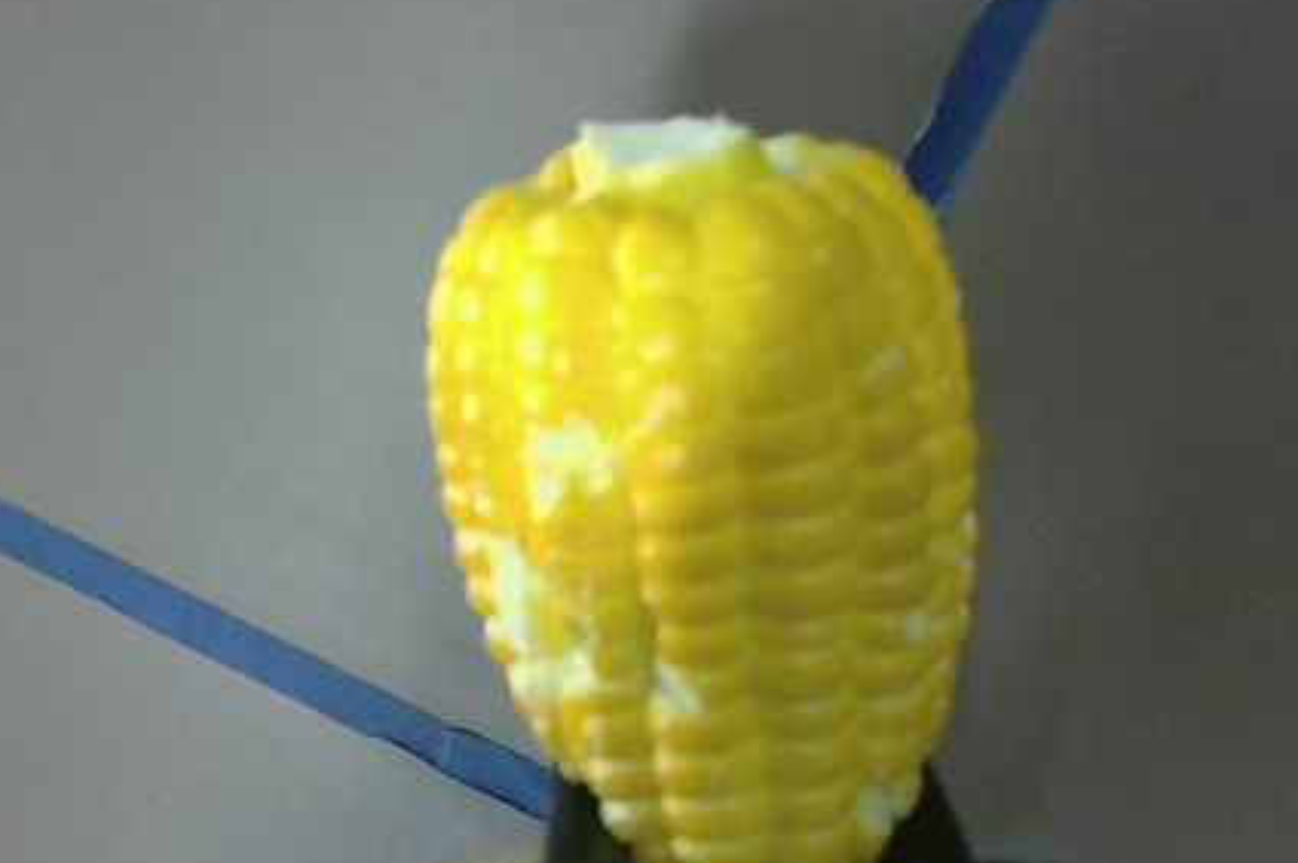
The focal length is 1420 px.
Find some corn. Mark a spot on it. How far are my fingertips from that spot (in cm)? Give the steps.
Where the fingertips would meet: pixel (730, 787), depth ≈ 16.0 cm
Corn: pixel (705, 396), depth ≈ 11.1 cm
Ahead = object depth - fingertip depth = 11.1 - 16.0 = -4.9 cm
Right of the fingertips ≈ -0.6 cm
Down from the fingertips ≈ -4.8 cm
Straight-line distance = sqrt(ahead^2 + right^2 + down^2) = sqrt((-4.9)^2 + (-0.6)^2 + (-4.8)^2) = 6.9 cm
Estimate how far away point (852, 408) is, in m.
0.115
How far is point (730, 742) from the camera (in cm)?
11.9
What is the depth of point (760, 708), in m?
0.118
